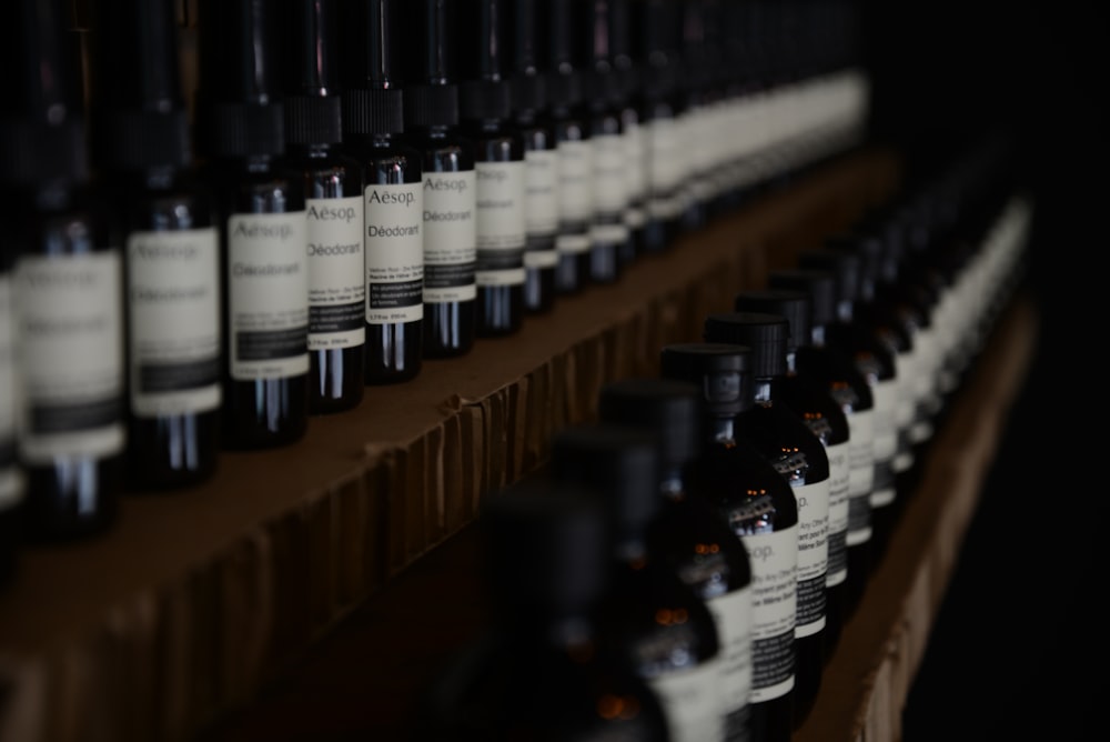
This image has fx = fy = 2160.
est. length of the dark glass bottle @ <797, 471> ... 13cm
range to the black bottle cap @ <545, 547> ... 47cm
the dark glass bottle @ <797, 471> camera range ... 67cm
